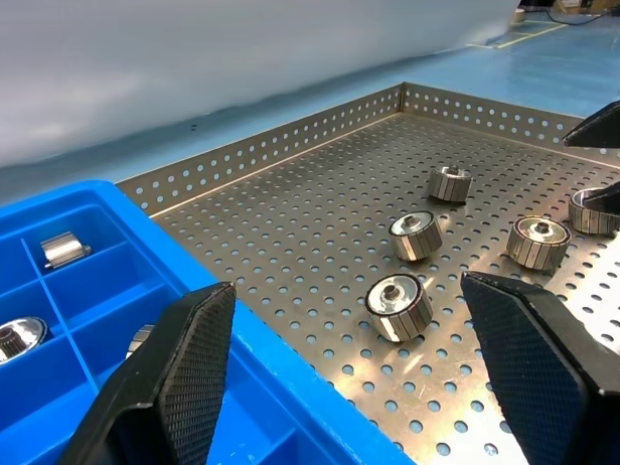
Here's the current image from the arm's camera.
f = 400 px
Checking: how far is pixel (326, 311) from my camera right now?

~25.9 centimeters

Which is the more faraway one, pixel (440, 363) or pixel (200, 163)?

pixel (200, 163)

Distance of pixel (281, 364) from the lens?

~14.6 centimeters

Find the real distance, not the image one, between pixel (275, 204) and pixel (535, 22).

~109.5 centimeters

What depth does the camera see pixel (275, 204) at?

~37.6 centimeters

